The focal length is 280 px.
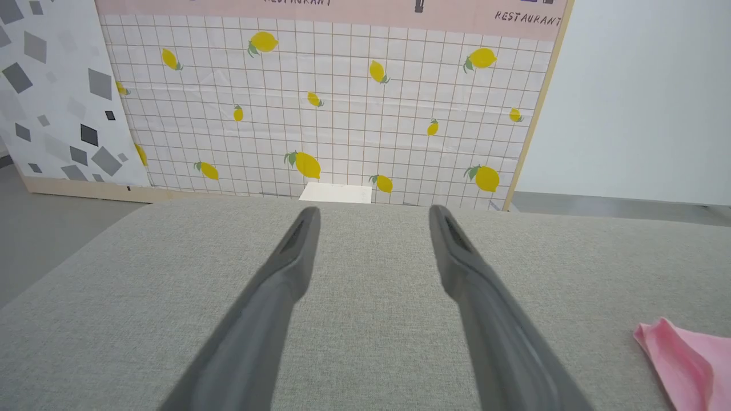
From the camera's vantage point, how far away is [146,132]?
0.87 metres

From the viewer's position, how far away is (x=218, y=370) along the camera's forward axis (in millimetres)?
54

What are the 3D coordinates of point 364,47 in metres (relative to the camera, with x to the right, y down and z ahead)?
(0.002, -0.389, 0.735)

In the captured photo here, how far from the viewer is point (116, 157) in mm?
916

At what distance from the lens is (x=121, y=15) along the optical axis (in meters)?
0.71

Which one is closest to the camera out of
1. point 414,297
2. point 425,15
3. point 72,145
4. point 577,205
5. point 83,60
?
point 414,297

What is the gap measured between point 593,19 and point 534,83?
13.69 inches

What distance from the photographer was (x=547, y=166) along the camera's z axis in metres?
1.06

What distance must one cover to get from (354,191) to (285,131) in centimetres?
28.4

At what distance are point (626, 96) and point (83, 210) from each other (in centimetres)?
195.3

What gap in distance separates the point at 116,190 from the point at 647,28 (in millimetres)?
1881

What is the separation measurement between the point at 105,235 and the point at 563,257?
0.56m

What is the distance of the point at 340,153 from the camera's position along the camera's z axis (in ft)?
2.88

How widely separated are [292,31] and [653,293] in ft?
2.77

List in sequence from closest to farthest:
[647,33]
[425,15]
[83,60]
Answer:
[425,15] → [83,60] → [647,33]

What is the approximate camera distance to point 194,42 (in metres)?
0.74

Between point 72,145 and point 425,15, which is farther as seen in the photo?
point 72,145

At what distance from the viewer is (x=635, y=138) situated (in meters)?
0.99

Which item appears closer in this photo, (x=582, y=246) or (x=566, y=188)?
(x=582, y=246)

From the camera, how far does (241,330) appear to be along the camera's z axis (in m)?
0.06

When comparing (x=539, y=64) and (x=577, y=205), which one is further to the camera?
(x=577, y=205)

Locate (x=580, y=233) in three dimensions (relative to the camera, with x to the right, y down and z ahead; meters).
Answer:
(0.298, 0.054, 0.373)

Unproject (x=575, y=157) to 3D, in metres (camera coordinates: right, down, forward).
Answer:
(0.811, -0.141, 1.040)
